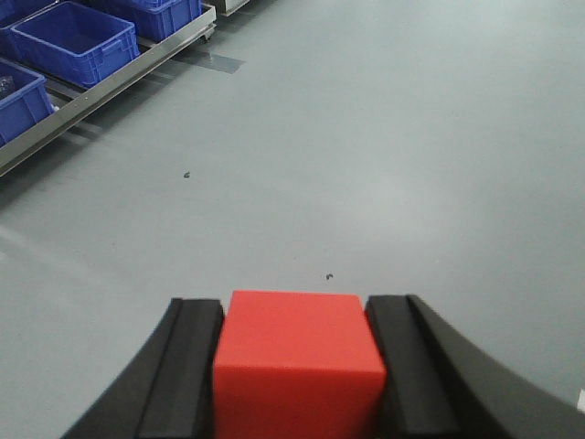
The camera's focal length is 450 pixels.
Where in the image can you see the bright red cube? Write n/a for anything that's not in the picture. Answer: column 298, row 362
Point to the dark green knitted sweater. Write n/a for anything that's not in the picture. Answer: n/a
